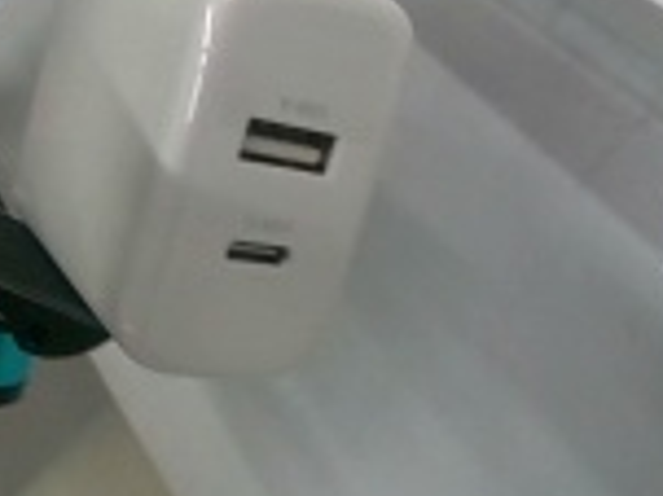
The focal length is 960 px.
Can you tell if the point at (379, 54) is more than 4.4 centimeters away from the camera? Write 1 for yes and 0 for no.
1
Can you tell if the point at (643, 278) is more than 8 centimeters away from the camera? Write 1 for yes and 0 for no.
1
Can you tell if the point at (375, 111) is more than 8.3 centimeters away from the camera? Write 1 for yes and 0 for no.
1
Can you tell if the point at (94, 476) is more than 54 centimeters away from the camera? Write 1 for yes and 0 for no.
0
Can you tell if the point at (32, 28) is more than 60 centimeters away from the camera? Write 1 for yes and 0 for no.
0
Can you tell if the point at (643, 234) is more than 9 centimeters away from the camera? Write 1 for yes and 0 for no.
1
